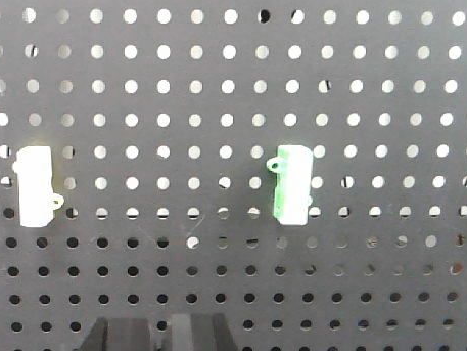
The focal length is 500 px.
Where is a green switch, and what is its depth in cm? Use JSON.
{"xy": [290, 184], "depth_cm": 24.5}
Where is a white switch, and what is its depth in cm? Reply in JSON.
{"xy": [34, 184], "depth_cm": 24.1}
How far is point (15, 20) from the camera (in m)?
0.238
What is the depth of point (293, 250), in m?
0.271
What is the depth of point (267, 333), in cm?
28.1
